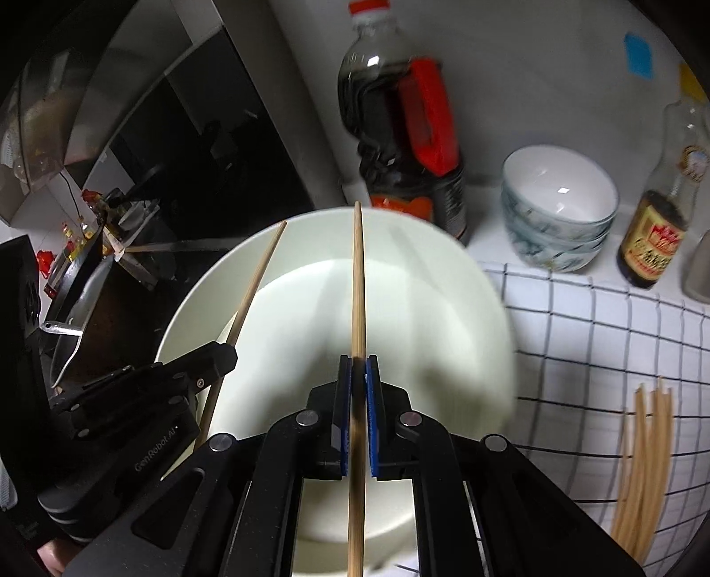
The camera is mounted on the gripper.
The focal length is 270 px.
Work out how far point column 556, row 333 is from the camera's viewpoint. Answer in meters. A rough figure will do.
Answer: 0.19
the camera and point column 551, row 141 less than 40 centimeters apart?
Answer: Yes.
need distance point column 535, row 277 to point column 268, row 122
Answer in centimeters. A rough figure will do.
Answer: 30
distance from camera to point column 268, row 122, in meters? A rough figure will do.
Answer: 0.22
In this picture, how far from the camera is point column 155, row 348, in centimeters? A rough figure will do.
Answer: 25
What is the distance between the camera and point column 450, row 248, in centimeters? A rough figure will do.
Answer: 18
